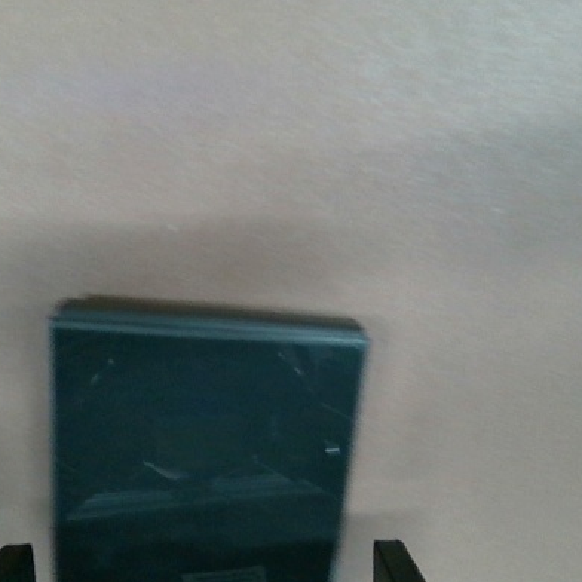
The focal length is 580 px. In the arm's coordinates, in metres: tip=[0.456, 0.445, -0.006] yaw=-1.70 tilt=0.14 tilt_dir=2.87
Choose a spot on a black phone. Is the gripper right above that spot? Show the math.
Black phone: at (204, 475)
Where the gripper would land: (204, 552)
Gap right in the picture ≈ 0.002 m
Gap up in the picture ≈ 0.034 m
Picture right, in the arm's axes = (cos(yaw), sin(yaw)) = (cos(-1.70), sin(-1.70)) = (-0.129, -0.992)
Picture up, in the arm's axes = (-sin(yaw), cos(yaw)) = (0.992, -0.129)
Move = gap right × picture right + gap up × picture up = 0.002 × (-0.129, -0.992) + 0.034 × (0.992, -0.129) = (0.033, -0.006) m
Goal = tip + move = (0.456, 0.445) + (0.033, -0.006) = (0.489, 0.439) m
Distance to move = √(0.033² + (-0.006)²) = 0.034 m
Lined up (within 0.02 m)? 0.034 ≥ 0.02, so no
